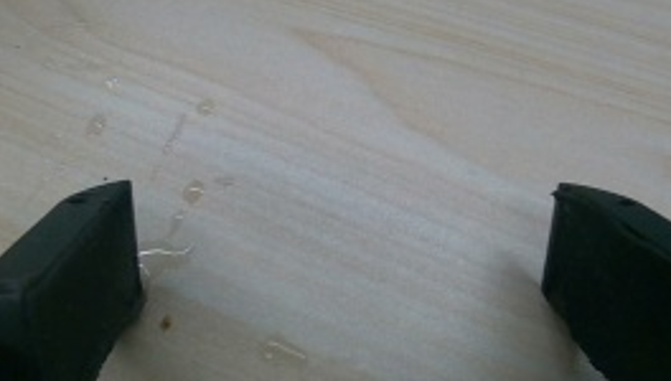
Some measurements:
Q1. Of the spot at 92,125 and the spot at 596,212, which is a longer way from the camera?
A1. The spot at 92,125

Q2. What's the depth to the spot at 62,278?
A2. About 0.064 meters

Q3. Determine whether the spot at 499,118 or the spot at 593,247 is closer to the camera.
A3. The spot at 593,247

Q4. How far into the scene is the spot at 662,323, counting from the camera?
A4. About 0.071 meters

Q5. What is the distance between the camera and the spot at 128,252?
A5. About 0.086 meters

